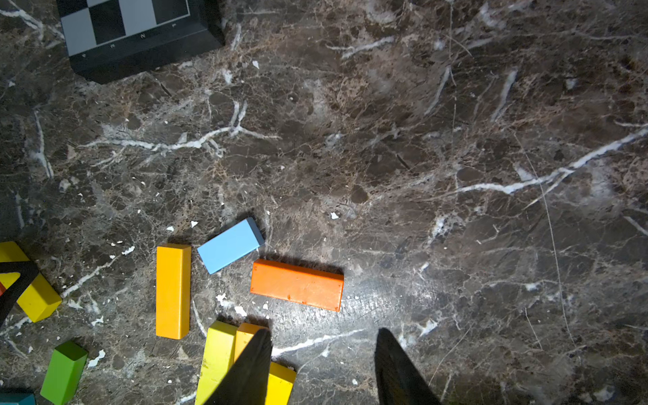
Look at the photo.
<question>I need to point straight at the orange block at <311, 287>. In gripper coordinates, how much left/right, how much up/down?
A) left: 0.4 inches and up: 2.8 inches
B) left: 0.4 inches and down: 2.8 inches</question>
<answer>B</answer>
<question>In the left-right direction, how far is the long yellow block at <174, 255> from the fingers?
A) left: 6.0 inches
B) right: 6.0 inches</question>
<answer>A</answer>
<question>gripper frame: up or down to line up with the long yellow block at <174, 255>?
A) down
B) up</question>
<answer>A</answer>
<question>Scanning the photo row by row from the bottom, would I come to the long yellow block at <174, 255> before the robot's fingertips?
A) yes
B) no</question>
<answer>B</answer>
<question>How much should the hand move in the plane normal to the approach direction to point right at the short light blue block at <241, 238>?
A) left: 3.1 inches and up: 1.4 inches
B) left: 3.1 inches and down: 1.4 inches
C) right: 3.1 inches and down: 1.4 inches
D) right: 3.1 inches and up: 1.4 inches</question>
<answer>B</answer>
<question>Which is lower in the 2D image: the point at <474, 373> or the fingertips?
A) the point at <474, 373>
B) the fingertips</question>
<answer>A</answer>
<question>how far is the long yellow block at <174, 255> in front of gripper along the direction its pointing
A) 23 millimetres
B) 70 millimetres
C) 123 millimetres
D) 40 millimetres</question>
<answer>C</answer>
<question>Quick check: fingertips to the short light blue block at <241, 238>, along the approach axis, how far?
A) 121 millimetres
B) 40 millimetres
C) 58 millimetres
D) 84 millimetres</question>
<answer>A</answer>
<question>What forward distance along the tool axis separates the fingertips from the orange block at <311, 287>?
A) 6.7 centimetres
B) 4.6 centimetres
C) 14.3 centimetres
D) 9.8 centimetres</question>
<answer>D</answer>
